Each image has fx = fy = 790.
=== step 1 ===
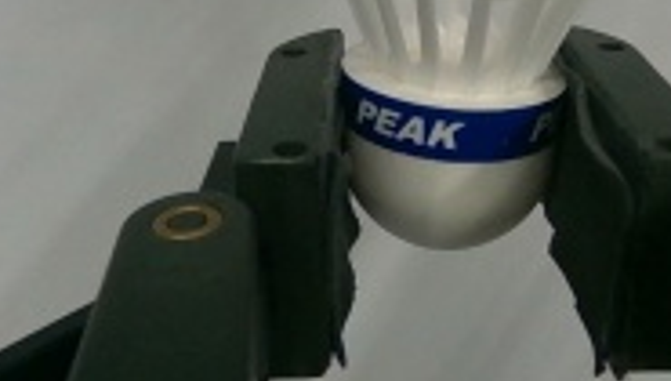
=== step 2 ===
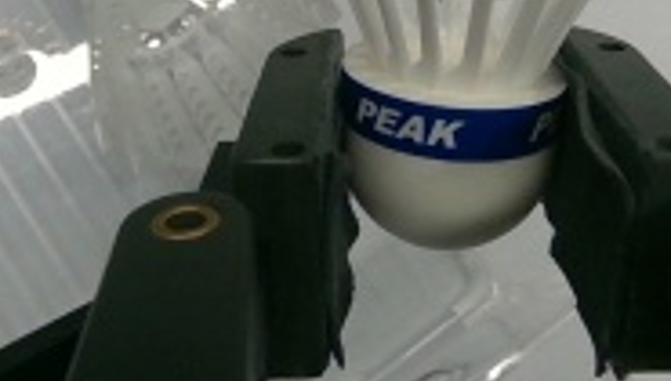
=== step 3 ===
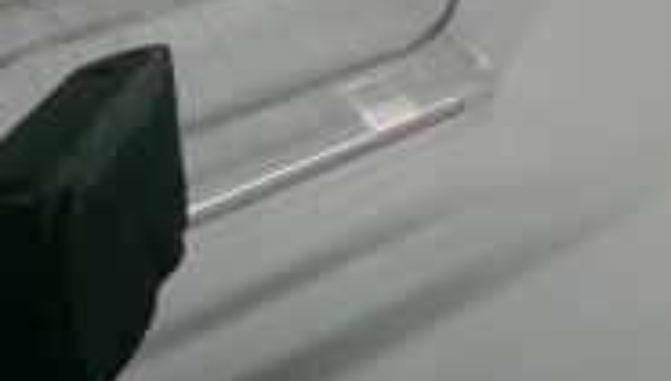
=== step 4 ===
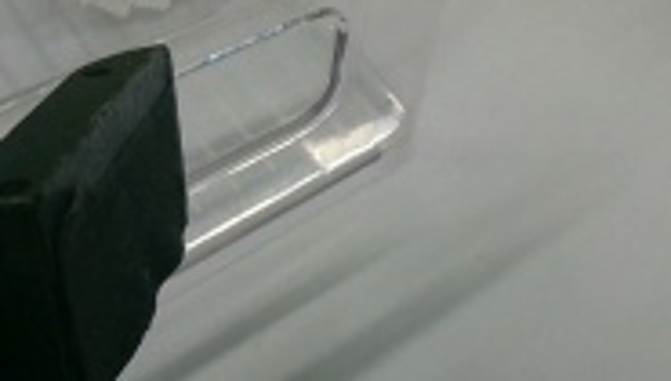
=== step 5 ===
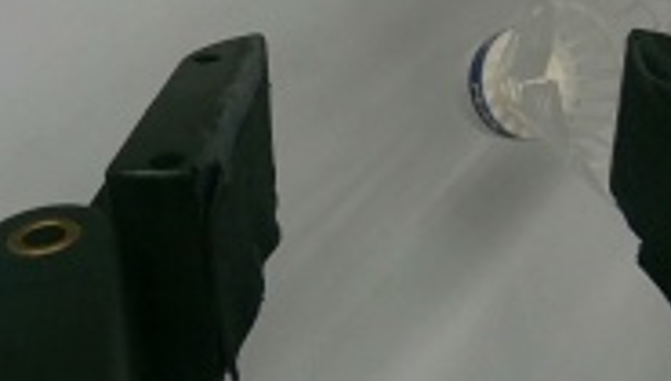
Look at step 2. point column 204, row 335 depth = 6 cm
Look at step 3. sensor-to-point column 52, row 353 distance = 8 cm
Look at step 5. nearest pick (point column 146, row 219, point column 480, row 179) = point column 146, row 219
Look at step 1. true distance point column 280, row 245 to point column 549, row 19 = 4 cm
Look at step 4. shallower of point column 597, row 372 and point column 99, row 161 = point column 99, row 161
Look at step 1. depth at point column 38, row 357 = 8 cm
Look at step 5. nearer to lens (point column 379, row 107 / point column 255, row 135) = point column 255, row 135
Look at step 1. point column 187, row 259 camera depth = 7 cm
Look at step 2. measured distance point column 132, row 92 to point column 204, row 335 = 13 cm
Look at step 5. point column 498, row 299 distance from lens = 21 cm
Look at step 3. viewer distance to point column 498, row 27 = 18 cm
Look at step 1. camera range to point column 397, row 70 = 9 cm
